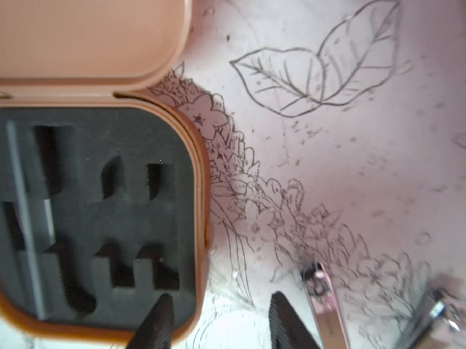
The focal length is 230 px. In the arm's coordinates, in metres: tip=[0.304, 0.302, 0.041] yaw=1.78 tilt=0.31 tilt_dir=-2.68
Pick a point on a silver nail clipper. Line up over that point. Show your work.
Silver nail clipper: at (440, 320)
Spot straight below the gripper: (226, 273)
Offset right in the picture ≈ 0.097 m
Offset up in the picture ≈ -0.011 m
Picture right, in the arm's axes = (cos(yaw), sin(yaw)) = (cos(1.78), sin(1.78)) = (-0.208, 0.978)
Picture up, in the arm's axes = (-sin(yaw), cos(yaw)) = (-0.978, -0.208)
Move = offset right · picture right + offset up · picture up = 0.097 · (-0.208, 0.978) + (-0.011) · (-0.978, -0.208) = (-0.009, 0.097) m
Target = tip + move = (0.304, 0.302) + (-0.009, 0.097) = (0.295, 0.399) m
Length of the move = √((-0.009)² + 0.097²) = 0.097 m
Lined up before the move (within 0.02 m)? 0.097 ≥ 0.02, so no
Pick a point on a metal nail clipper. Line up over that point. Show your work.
Metal nail clipper: at (315, 278)
Spot straight below the gripper: (226, 273)
Offset right in the picture ≈ 0.040 m
Offset up in the picture ≈ 0.007 m (as if seen from straight overhead; perspective puts the point's pixel below the landing spot)
Picture right, in the arm's axes = (cos(yaw), sin(yaw)) = (cos(1.78), sin(1.78)) = (-0.208, 0.978)
Picture up, in the arm's axes = (-sin(yaw), cos(yaw)) = (-0.978, -0.208)
Move = offset right · picture right + offset up · picture up = 0.040 · (-0.208, 0.978) + 0.007 · (-0.978, -0.208) = (-0.015, 0.038) m
Target = tip + move = (0.304, 0.302) + (-0.015, 0.038) = (0.289, 0.340) m
Length of the move = √((-0.015)² + 0.038²) = 0.041 m
Lined up before the move (within 0.02 m)? 0.041 ≥ 0.02, so no
